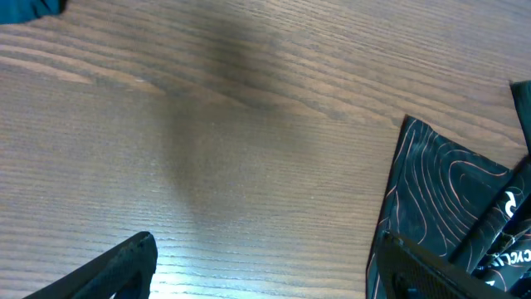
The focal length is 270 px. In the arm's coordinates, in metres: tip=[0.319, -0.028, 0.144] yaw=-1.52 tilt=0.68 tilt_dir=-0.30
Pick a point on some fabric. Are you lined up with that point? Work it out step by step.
Fabric: pixel (456, 195)
Going straight down, the gripper lands at: (220, 215)
Error right in the image ≈ 0.271 m
Error up in the image ≈ 0.019 m
Image right, in the arm's axes = (cos(yaw), sin(yaw)) = (cos(-1.52), sin(-1.52)) = (0.051, -0.999)
Image up, in the arm's axes = (-sin(yaw), cos(yaw)) = (0.999, 0.051)
Move = error right × image right + error up × image up = 0.271 × (0.051, -0.999) + 0.019 × (0.999, 0.051) = (0.033, -0.270) m
Goal = tip + move = (0.319, -0.028) + (0.033, -0.270) = (0.352, -0.298) m
Distance to move = √(0.033² + (-0.270)²) = 0.272 m
Lined up (within 0.02 m)? 0.272 ≥ 0.02, so no
